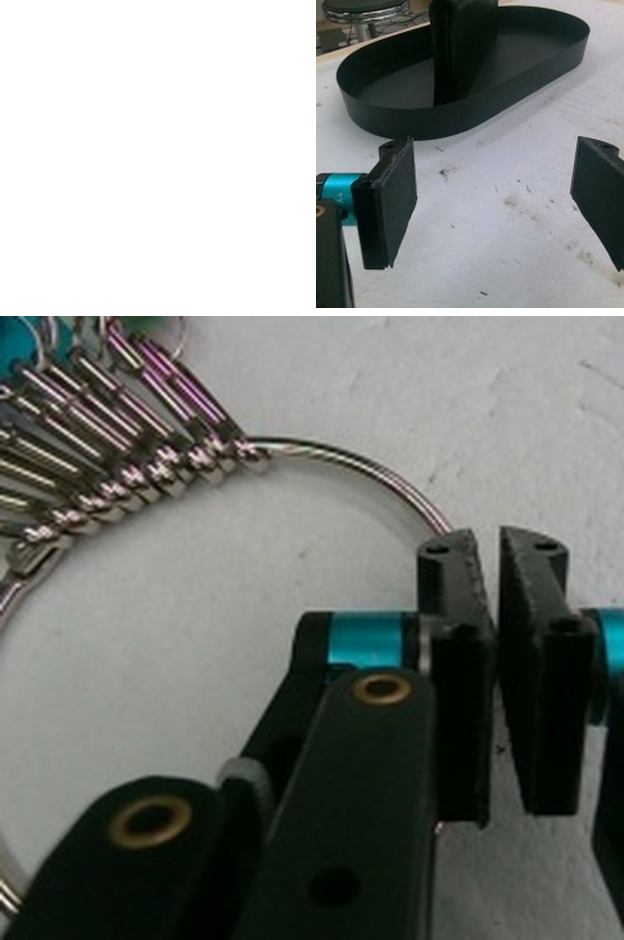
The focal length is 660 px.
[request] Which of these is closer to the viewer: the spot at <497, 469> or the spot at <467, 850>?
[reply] spot at <467, 850>
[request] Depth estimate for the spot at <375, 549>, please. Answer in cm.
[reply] 12
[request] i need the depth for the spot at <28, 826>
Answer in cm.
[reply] 11
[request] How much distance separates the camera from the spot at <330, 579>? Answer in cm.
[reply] 12
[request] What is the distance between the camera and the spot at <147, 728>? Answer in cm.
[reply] 11
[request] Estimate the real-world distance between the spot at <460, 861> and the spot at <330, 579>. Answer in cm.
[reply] 5
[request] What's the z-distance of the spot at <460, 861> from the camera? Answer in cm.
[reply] 9
